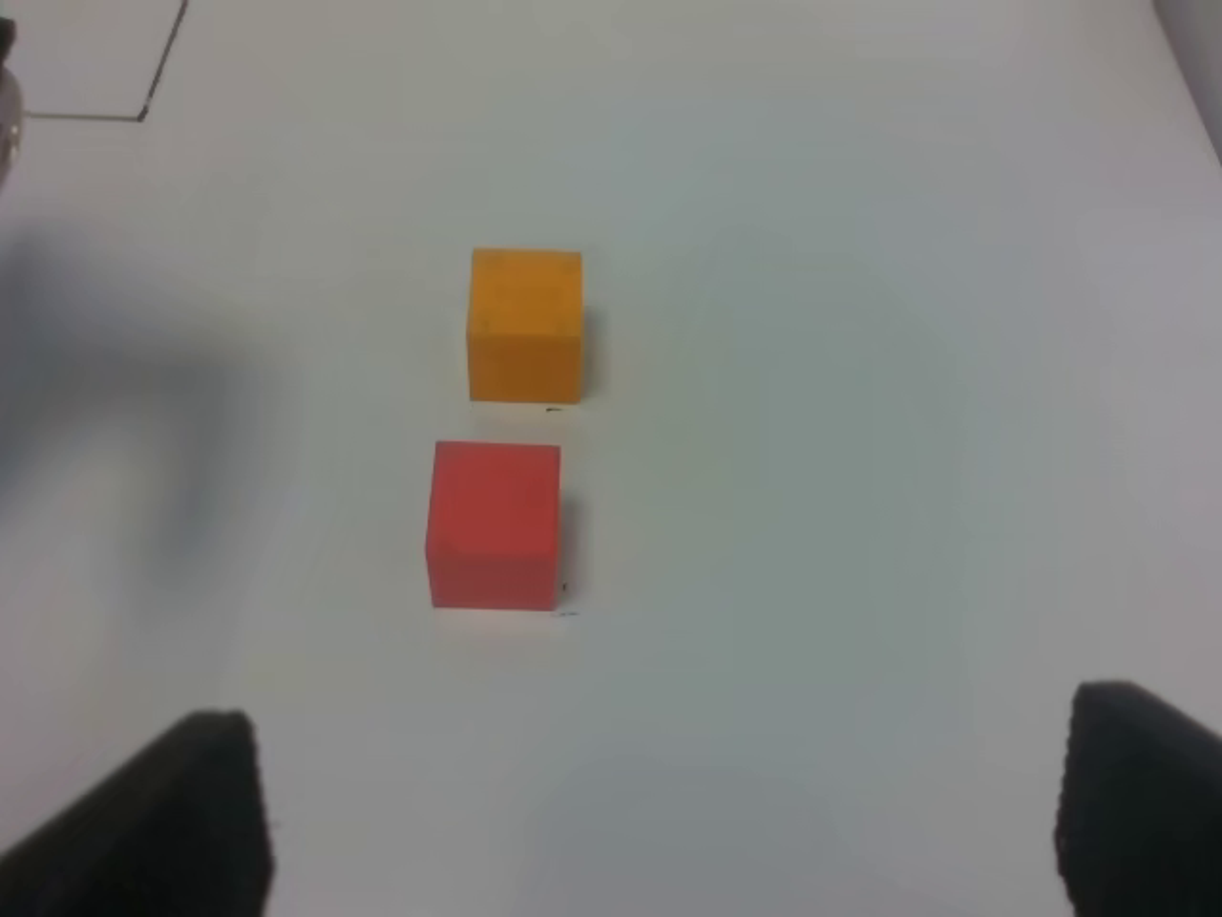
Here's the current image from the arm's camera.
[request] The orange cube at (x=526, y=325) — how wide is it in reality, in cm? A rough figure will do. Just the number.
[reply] 4
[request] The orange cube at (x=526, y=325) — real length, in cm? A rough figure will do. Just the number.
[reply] 6
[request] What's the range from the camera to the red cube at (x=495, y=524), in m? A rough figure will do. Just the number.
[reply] 0.36
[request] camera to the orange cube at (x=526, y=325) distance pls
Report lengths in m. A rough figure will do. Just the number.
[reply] 0.41
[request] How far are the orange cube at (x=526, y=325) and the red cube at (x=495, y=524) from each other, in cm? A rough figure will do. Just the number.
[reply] 8
